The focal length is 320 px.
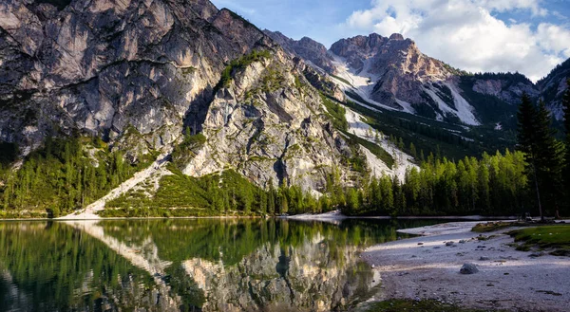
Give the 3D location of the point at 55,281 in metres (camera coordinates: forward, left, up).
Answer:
(31.72, 22.79, -12.46)

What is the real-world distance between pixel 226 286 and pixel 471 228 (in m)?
53.4

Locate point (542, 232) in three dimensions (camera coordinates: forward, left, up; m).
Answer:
(35.50, -28.68, -8.56)

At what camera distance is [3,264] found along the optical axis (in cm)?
4078

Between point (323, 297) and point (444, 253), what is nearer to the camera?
point (323, 297)

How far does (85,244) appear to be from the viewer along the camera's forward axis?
6081 centimetres

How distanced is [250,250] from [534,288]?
127ft

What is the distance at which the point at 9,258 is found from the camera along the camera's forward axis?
44844 mm

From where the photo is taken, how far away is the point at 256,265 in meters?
39.1

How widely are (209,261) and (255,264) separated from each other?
261 inches

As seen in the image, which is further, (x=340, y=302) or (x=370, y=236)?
(x=370, y=236)

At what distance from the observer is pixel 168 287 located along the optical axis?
28453 millimetres

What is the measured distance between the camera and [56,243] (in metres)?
62.0

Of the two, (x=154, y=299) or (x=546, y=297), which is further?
(x=154, y=299)

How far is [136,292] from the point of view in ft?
89.5

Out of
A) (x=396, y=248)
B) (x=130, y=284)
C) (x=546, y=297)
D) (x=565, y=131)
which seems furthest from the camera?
(x=565, y=131)

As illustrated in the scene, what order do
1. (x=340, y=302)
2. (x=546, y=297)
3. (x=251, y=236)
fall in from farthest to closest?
(x=251, y=236), (x=340, y=302), (x=546, y=297)

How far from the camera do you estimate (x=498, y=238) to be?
137 feet

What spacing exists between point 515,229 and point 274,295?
40699 mm

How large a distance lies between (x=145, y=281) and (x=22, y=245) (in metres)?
44.5

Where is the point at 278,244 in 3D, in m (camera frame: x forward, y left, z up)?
(59.91, 1.16, -16.58)

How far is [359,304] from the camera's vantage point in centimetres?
2105

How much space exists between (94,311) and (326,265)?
2364cm
